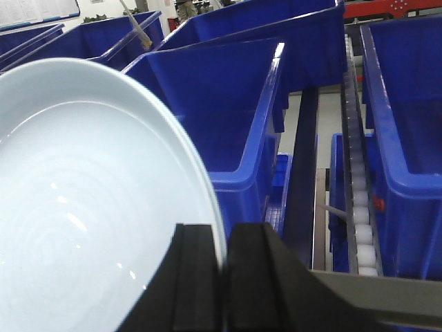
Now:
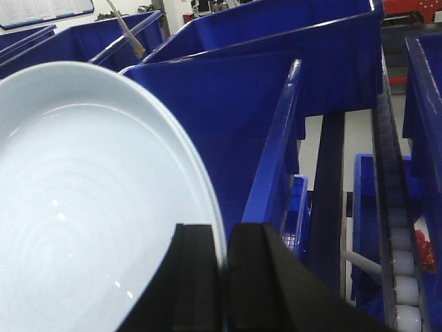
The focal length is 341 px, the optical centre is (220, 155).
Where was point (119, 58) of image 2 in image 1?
[131, 50]
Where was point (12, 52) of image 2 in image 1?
[27, 48]
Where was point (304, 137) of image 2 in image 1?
[287, 107]
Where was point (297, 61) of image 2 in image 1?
[280, 44]
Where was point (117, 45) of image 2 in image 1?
[128, 38]
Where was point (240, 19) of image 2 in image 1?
[232, 16]
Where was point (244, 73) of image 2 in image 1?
[239, 56]
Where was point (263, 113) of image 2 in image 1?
[254, 88]
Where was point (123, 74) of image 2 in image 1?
[140, 59]
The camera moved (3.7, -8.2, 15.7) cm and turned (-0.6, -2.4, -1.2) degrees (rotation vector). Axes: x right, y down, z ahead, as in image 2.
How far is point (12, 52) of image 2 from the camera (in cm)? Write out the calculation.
In image 1: (27, 48)
Lens distortion: small
With the camera's turn undone = (27, 48) rotated by (0.6, 2.4, 1.2) degrees = (47, 43)
Disparity in x = 47 - 12 = 35 px
Pixels from centre = 47 - 220 = -173 px
Depth = (focal length * move right - pixels from centre * move ahead) / disparity = (341 * 3.7 - (-173) * 15.7) / 35 = (1261.7 - (-2716.1)) / 35 = 3977.8 / 35 = 113.7 cm
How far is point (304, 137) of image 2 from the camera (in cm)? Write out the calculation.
In image 1: (287, 107)
Lens distortion: small
With the camera's turn undone = (287, 107) rotated by (0.6, 2.4, 1.2) degrees = (303, 104)
Disparity in y = 104 - 137 = -33 px
Pixels from centre = 104 - 155 = -51 px
Depth = (focal length * move down - pixels from centre * move ahead) / disparity = (341 * (-8.2) - (-51) * 15.7) / (-33) = (-2796.2 - (-800.7)) / (-33) = -1995.5 / (-33) = 60.5 cm
